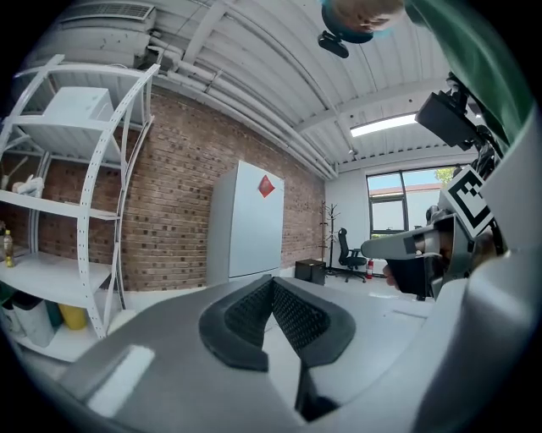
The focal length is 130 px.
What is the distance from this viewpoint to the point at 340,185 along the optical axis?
127.73 inches

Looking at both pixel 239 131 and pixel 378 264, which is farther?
pixel 378 264

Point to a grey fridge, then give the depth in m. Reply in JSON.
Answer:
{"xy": [246, 222], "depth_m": 0.903}

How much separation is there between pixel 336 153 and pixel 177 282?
3752 millimetres

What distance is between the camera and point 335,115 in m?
1.466

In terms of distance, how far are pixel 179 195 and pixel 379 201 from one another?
12.990 ft

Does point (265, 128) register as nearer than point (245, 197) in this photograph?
No

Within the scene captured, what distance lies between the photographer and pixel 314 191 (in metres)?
3.003

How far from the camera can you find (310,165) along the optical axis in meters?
2.708

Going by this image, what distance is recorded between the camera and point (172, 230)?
1035 mm

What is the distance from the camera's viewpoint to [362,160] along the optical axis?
2.723 metres

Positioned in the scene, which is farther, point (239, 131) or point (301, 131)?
point (301, 131)

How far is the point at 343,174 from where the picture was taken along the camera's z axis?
3.196 meters

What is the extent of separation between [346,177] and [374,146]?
1.097 meters

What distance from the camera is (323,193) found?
3.441m

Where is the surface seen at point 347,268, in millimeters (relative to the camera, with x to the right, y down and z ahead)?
(1888, 1303, 2646)

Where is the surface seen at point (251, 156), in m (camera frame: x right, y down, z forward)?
(-0.252, -0.825, 1.729)

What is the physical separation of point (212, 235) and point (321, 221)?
281.2 cm
